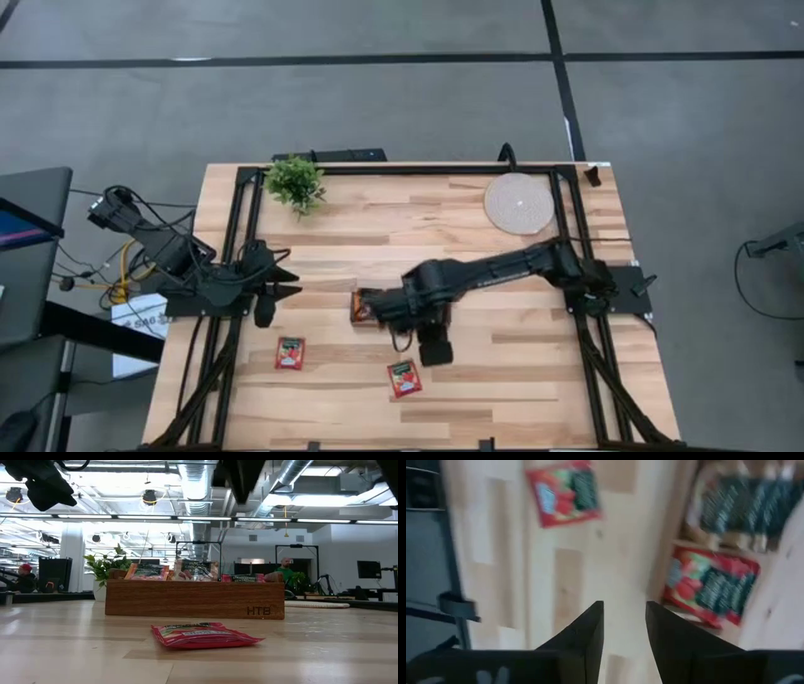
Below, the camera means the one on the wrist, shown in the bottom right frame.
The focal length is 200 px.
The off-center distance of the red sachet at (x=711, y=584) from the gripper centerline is 89 mm to the right.
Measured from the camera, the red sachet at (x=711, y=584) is 190 mm away.
